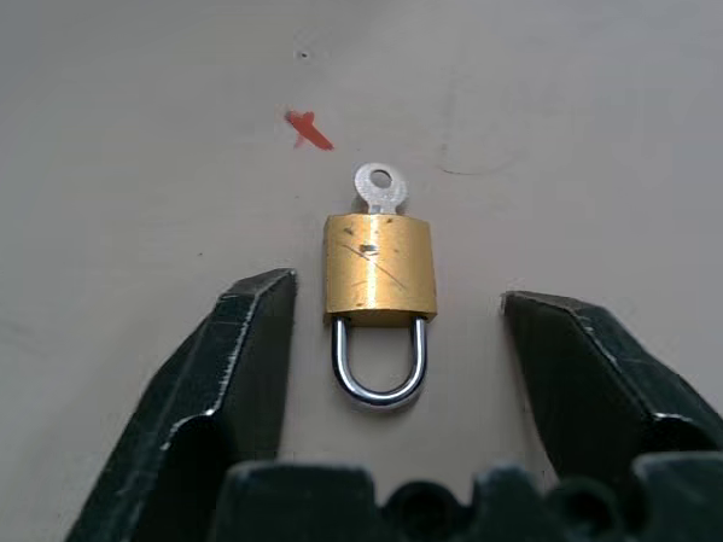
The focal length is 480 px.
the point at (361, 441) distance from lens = 9.0 centimeters.
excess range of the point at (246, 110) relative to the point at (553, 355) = 3.7 centimeters.
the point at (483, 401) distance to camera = 9.6 centimeters.
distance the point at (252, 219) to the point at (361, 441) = 5.5 centimeters.
